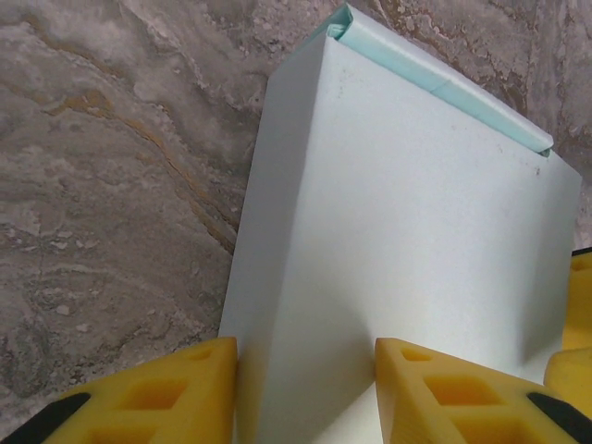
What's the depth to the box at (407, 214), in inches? about 3.9in
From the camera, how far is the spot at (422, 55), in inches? about 3.8in
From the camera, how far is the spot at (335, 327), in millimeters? about 87mm
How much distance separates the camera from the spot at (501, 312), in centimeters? about 12.3cm
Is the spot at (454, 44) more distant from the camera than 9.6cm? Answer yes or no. yes
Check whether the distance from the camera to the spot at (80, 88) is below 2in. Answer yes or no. no
